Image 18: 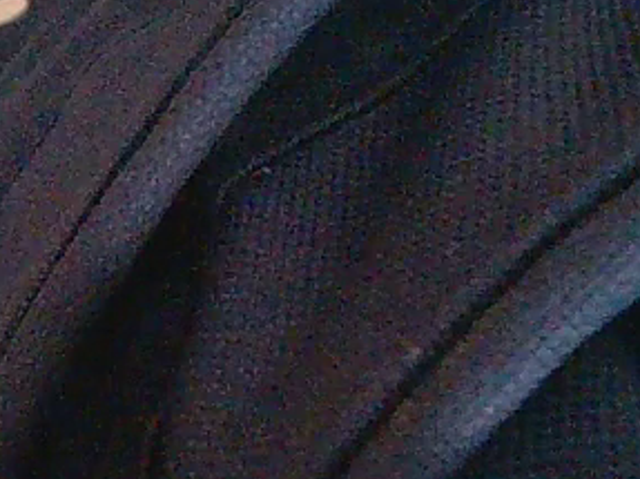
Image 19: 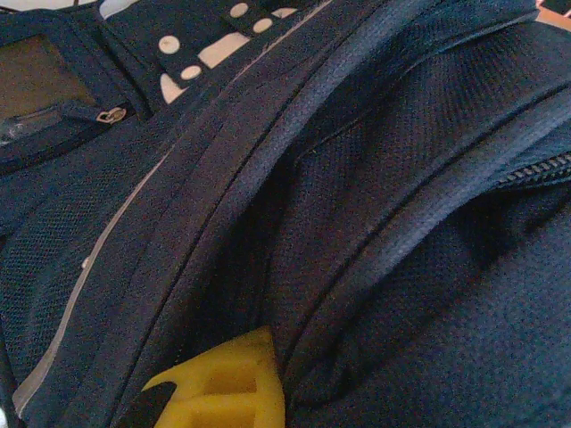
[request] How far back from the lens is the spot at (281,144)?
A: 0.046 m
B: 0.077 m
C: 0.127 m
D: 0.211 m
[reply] B
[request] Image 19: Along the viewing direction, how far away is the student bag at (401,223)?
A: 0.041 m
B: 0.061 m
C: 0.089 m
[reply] B
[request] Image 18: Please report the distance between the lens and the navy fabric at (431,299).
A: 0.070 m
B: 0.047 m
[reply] A
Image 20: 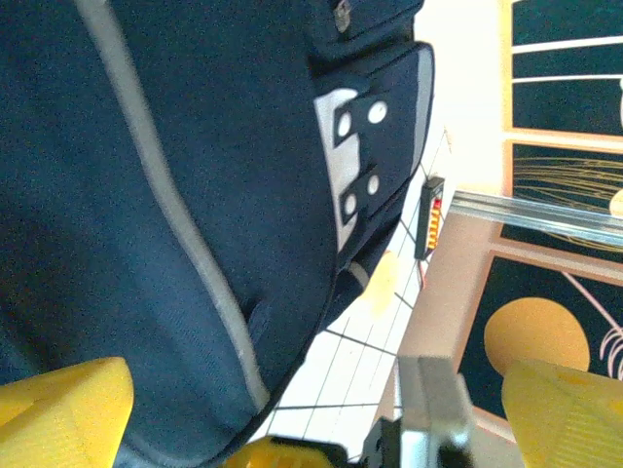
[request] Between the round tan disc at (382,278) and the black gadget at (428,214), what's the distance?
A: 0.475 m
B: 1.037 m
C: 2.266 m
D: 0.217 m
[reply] D
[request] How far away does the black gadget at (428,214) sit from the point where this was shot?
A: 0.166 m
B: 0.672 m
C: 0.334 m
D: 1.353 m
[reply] B
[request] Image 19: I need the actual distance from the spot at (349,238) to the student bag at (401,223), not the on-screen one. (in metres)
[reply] 0.010 m
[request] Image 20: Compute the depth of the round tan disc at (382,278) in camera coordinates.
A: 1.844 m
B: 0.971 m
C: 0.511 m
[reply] C
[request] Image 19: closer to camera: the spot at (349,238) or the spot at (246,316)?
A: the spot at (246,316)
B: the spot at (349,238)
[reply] B
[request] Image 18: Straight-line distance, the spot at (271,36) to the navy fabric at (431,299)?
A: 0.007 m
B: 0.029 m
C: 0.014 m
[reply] B
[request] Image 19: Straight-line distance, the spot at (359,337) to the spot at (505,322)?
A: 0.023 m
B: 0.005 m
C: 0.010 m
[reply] A
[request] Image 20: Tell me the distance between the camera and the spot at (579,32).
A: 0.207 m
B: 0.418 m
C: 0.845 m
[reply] B
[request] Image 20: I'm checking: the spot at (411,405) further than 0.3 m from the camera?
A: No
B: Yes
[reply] A
